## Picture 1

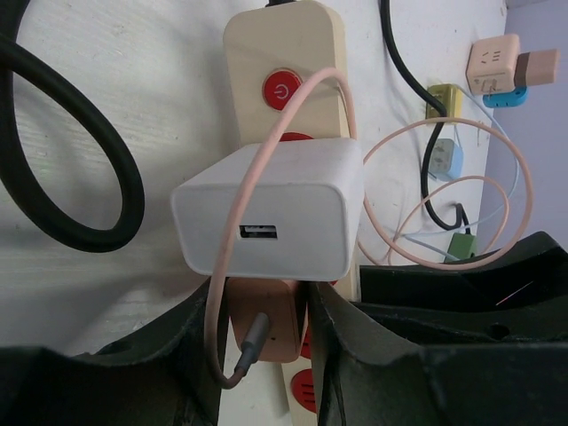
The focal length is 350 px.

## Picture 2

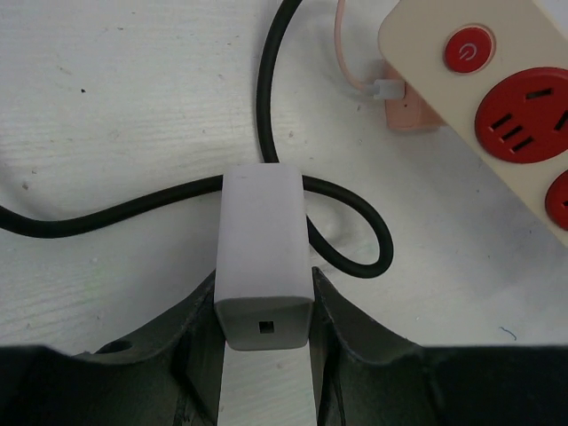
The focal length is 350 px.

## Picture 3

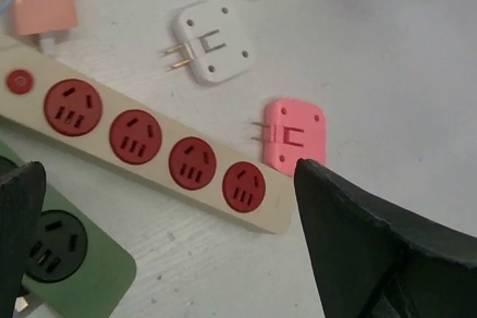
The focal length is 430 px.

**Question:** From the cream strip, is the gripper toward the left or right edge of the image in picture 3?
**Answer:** Right

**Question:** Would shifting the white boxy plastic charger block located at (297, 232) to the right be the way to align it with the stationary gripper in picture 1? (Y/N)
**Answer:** N

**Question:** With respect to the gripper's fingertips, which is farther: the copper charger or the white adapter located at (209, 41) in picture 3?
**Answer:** The white adapter

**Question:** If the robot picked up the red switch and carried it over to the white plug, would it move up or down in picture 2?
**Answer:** Down

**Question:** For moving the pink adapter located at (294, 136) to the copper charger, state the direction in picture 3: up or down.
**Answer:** Up

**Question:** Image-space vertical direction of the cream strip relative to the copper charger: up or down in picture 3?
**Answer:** Down

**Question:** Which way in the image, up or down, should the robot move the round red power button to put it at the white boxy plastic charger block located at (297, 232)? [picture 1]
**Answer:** Down

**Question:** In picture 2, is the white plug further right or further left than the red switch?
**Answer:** Left

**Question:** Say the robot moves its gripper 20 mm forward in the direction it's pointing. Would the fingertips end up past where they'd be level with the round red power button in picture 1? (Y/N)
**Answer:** N

